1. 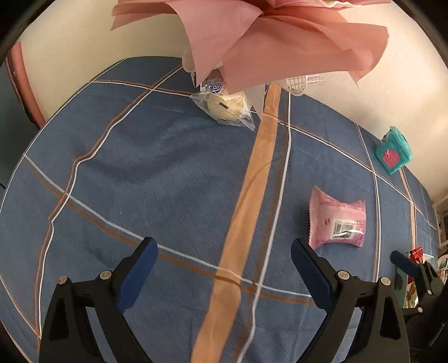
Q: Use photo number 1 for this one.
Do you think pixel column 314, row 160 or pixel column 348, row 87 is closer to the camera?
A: Pixel column 314, row 160, by the look of it.
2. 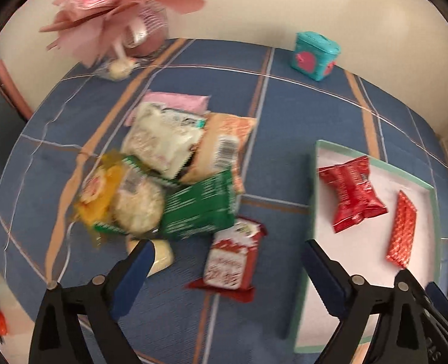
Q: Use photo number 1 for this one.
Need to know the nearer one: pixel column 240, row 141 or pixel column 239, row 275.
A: Pretty sure it's pixel column 239, row 275.
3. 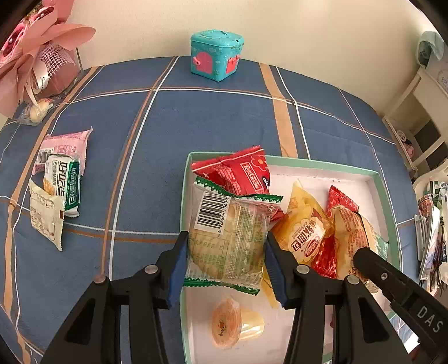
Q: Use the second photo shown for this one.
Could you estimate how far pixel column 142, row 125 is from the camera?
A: About 180 mm from the camera.
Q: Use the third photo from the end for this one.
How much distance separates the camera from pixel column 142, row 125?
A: Around 196 mm.
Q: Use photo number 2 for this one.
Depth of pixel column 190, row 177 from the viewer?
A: Estimated at 181 mm.
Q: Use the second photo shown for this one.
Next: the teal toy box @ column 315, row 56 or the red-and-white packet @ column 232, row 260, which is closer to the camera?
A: The red-and-white packet is in front.
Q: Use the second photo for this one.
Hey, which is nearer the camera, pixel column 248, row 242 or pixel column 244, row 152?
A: It's pixel column 248, row 242.
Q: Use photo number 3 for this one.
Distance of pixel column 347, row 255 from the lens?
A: The depth is 116 mm.
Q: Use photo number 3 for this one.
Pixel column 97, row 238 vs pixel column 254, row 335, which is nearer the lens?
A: I'd say pixel column 254, row 335.
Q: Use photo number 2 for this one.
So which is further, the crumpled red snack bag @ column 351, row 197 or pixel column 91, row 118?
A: Pixel column 91, row 118 is more distant.
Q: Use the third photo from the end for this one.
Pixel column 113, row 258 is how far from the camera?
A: Roughly 124 mm.
